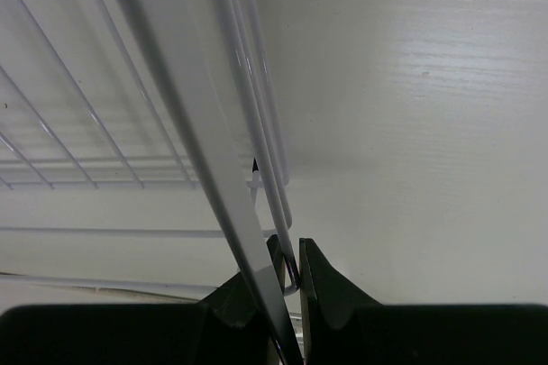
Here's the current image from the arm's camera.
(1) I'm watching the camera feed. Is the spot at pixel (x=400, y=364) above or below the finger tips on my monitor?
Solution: The spot at pixel (x=400, y=364) appears below the finger tips in the image.
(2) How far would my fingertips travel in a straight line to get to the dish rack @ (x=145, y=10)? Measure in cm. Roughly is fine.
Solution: It's 12 centimeters.
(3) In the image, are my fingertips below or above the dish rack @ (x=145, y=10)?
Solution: The fingertips appear below the dish rack @ (x=145, y=10) in the image.
